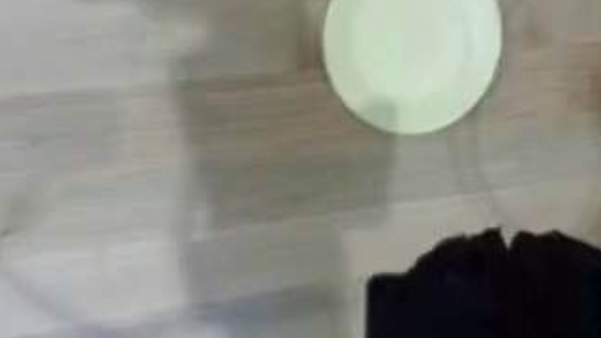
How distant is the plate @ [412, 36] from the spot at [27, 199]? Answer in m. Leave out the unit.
0.246

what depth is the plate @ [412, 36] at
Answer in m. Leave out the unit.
0.422

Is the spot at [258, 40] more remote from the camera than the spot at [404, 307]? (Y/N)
Y

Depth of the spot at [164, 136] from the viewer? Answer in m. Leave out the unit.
0.410

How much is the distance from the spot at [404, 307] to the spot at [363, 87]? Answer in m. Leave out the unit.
0.280

